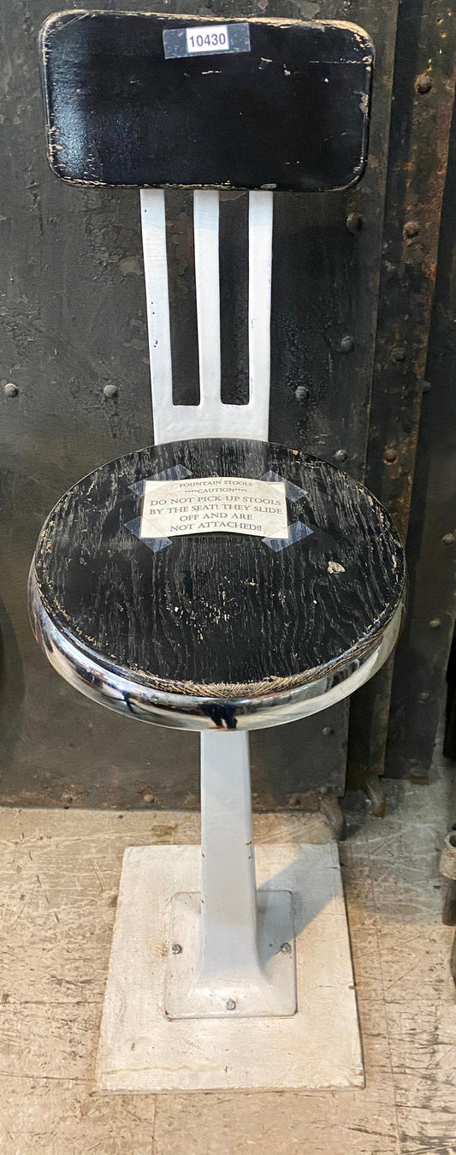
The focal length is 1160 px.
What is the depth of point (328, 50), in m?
1.069
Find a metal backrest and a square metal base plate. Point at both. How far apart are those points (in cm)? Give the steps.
Metal backrest: at (207, 145), depth ≈ 111.2 cm
Square metal base plate: at (230, 1038), depth ≈ 136.7 cm
Offset across the image ≈ 95.8 cm
Depth offset = 136.7 - 111.2 = 25.5 cm
Straight-line distance = sqrt(offset across the image^2 + depth offset^2) = sqrt(95.8^2 + 25.5^2) = 99.1 cm
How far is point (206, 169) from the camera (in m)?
1.123
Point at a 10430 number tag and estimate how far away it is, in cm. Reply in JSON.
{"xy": [207, 39], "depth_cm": 106.2}
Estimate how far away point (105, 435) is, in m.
1.390
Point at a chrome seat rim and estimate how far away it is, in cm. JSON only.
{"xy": [198, 705], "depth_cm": 96.8}
